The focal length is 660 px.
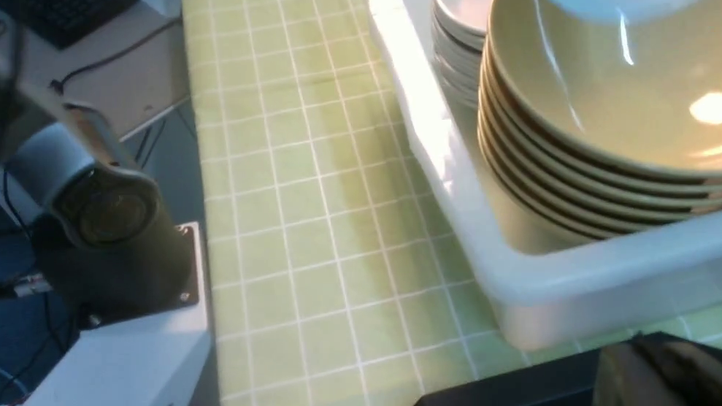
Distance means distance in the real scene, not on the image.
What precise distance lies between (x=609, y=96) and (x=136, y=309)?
0.377 metres

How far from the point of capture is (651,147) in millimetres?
406

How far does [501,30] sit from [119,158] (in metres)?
0.267

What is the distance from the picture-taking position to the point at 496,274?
0.339m

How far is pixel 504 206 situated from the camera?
479mm

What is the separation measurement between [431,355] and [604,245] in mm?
167

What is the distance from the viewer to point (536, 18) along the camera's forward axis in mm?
434

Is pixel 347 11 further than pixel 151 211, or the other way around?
pixel 347 11

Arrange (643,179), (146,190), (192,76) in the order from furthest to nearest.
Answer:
(192,76)
(146,190)
(643,179)

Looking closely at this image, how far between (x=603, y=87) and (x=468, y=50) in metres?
0.129

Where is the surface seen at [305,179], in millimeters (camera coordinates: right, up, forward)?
(-47, 20, 569)

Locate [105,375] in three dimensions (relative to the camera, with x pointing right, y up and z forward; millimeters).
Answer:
(-189, -128, 504)

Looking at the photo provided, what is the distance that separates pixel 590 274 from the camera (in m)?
0.330

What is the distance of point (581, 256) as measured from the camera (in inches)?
13.23

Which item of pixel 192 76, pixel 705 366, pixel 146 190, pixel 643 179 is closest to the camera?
pixel 705 366

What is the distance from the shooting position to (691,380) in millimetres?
91

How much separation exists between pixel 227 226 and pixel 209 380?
0.402 feet

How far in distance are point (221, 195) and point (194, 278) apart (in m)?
0.076

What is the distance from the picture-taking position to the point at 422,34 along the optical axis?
597mm

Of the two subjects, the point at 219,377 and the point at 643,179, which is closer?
the point at 643,179

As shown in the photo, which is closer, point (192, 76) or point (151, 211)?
point (151, 211)

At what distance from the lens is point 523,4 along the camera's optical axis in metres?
0.429

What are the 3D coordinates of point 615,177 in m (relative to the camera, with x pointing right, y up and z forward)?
(0.140, 0.014, 0.358)
